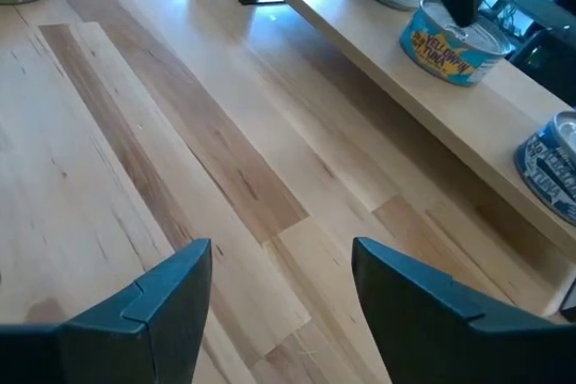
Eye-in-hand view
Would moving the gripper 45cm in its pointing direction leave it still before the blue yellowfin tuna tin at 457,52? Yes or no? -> No
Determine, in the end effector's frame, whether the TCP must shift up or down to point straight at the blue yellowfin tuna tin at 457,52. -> Up
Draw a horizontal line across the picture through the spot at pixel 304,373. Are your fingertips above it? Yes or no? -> Yes
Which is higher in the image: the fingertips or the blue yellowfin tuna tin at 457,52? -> The blue yellowfin tuna tin at 457,52
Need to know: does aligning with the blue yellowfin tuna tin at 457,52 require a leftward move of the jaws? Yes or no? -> No
